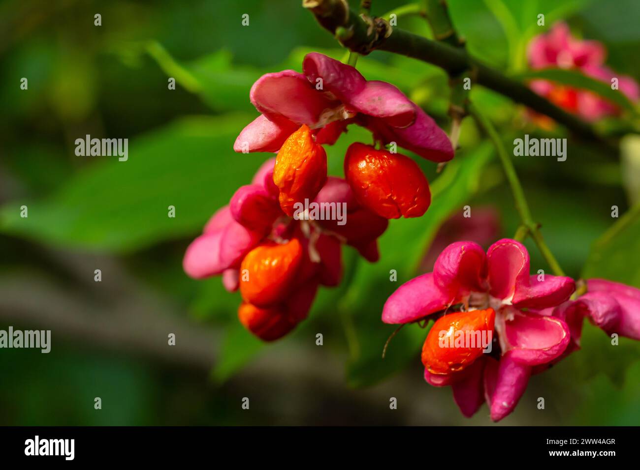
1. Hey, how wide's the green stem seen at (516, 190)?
1 mm.
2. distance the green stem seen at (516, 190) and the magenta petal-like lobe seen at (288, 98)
24 mm.
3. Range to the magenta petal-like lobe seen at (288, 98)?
86 mm.
